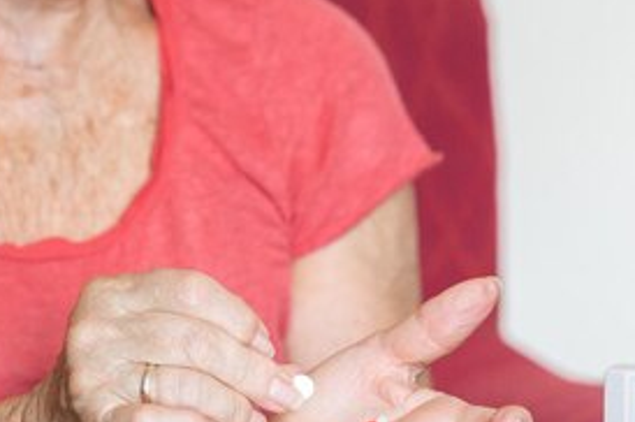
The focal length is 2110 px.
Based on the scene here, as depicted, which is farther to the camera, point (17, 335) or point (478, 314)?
point (17, 335)

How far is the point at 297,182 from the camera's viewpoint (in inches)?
62.1

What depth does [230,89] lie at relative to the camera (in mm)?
1568

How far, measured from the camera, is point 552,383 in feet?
5.36

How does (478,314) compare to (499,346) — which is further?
(499,346)

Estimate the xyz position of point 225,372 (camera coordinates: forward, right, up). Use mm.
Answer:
(1047, -45, -80)

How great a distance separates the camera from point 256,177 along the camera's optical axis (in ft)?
5.06

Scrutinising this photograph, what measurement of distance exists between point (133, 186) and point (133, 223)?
0.13 ft

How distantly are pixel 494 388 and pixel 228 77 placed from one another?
33 centimetres

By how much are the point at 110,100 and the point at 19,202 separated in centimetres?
13

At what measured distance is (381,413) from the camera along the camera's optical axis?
3.95 ft

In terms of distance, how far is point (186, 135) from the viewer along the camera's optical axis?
153 cm

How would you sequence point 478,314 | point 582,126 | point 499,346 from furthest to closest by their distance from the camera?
point 582,126
point 499,346
point 478,314

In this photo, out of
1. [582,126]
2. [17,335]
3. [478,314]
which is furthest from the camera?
[582,126]

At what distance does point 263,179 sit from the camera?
1.55 m

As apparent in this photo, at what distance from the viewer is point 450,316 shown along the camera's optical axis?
114cm

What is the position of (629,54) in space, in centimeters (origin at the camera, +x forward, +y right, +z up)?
(247, 36, 18)

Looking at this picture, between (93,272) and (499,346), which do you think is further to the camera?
(499,346)

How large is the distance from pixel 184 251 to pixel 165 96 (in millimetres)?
131

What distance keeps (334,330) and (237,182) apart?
0.43 ft

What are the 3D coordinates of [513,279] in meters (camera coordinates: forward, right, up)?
(2.48, 0.23, -0.08)

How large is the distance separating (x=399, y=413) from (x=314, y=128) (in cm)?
44

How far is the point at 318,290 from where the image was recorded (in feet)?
5.12
